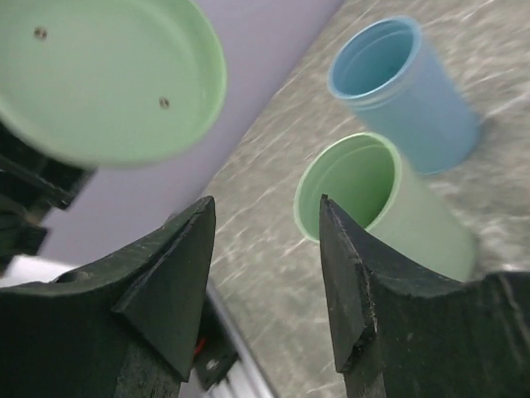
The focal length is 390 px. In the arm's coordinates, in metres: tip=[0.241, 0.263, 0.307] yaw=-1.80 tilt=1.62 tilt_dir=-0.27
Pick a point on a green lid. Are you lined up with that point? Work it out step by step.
Green lid: at (92, 56)
Where the gripper would land if lowered straight down: (517, 375)
Offset right in the image ≈ -0.051 m
Offset up in the image ≈ 0.073 m
Image right, in the arm's axes = (cos(yaw), sin(yaw)) = (cos(-1.80), sin(-1.80)) = (-0.227, -0.974)
Image up, in the arm's axes = (-sin(yaw), cos(yaw)) = (0.974, -0.227)
Move = offset right × image right + offset up × image up = -0.051 × (-0.227, -0.974) + 0.073 × (0.974, -0.227) = (0.083, 0.033) m
New position = tip + move = (0.241, 0.263) + (0.083, 0.033) = (0.324, 0.296) m
Length of the move = √(0.083² + 0.033²) = 0.089 m
Lined up (within 0.02 m)? 0.089 ≥ 0.02, so no
